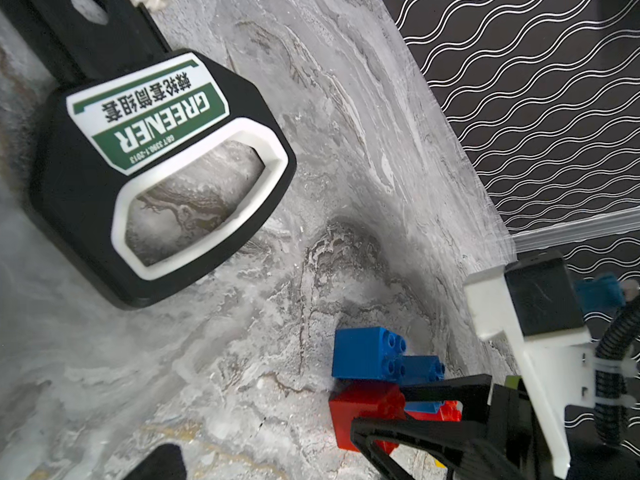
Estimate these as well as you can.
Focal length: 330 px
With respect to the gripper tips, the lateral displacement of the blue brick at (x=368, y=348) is 1.1 inches right.
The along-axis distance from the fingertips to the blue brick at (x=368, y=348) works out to 4.4 inches.
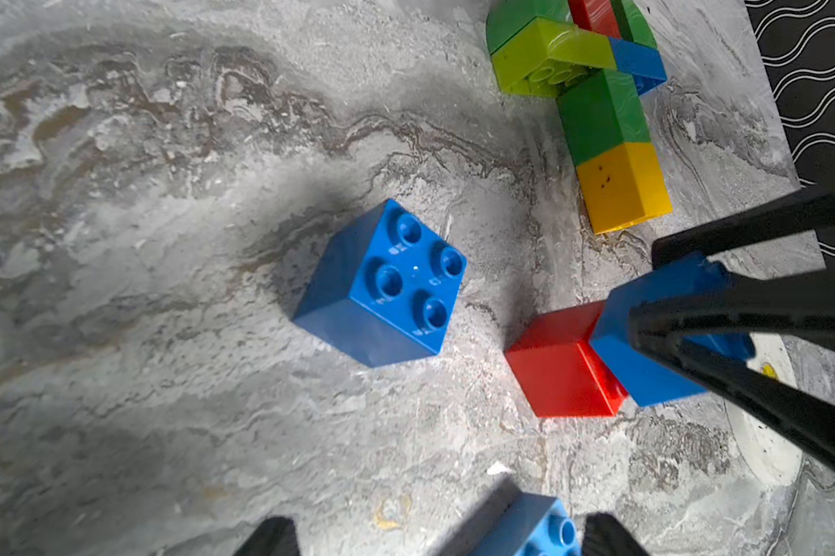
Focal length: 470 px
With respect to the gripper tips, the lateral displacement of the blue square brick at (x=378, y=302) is 0.7 inches left.
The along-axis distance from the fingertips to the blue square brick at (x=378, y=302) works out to 1.7 inches.
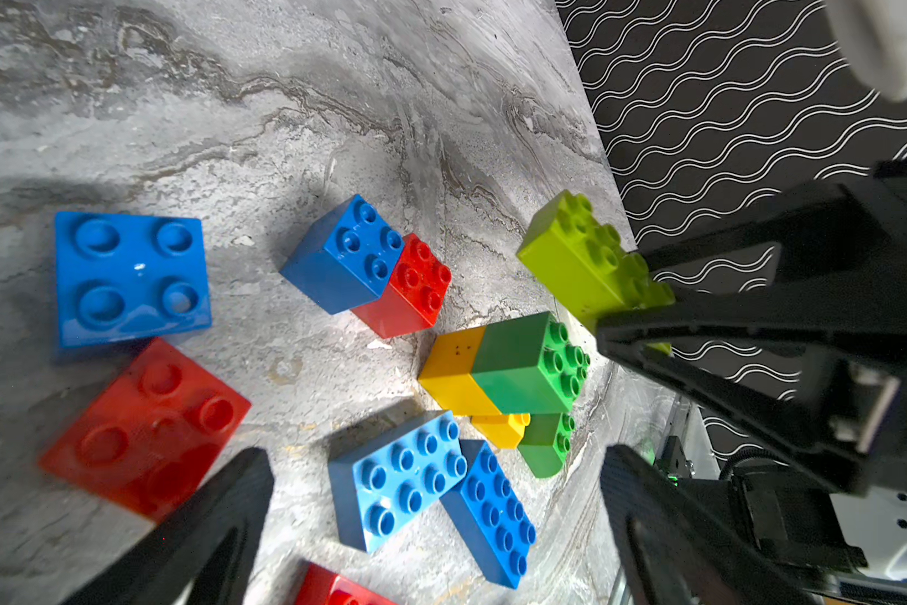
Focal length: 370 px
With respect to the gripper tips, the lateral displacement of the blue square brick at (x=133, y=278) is 3.2 inches left.
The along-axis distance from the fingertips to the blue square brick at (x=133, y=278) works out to 0.9 inches.
